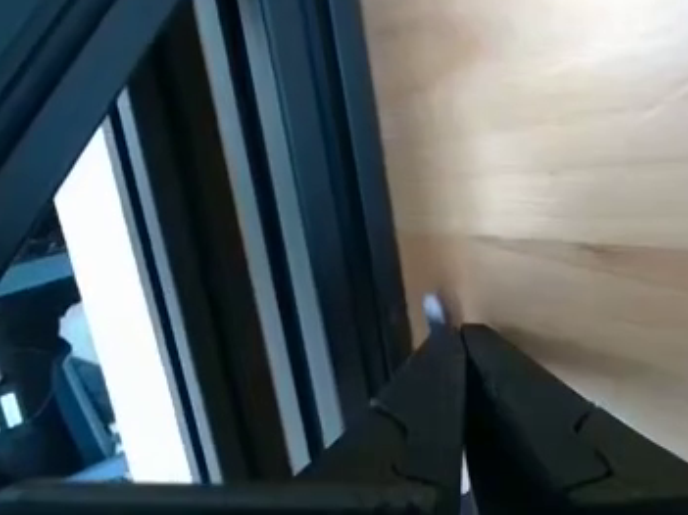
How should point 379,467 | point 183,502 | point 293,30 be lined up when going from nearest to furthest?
1. point 183,502
2. point 379,467
3. point 293,30

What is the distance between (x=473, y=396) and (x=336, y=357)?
38 mm

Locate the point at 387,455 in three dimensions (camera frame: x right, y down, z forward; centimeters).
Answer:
(0.4, 1.9, 6.2)

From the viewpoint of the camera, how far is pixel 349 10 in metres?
0.099

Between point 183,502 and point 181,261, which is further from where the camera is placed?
point 181,261

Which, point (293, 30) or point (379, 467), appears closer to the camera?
point (379, 467)

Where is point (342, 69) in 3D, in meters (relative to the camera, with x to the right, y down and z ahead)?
(0.000, -0.030, 0.102)

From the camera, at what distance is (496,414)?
0.073 meters

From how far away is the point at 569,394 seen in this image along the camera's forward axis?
7.3cm

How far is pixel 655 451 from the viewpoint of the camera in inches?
2.38

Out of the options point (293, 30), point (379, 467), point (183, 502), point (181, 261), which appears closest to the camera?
point (183, 502)

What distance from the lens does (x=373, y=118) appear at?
0.104m

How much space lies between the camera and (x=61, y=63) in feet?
0.348

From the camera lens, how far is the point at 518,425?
0.067m

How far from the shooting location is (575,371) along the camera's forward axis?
0.086 metres

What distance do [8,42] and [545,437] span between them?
97 mm

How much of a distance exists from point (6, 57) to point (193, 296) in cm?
7.0

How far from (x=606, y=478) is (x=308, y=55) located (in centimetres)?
7.5

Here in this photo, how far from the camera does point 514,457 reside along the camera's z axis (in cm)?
6.7

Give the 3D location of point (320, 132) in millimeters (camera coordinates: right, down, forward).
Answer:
(-4, -21, 105)

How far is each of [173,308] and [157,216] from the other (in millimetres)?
22

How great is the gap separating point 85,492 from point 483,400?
53 millimetres
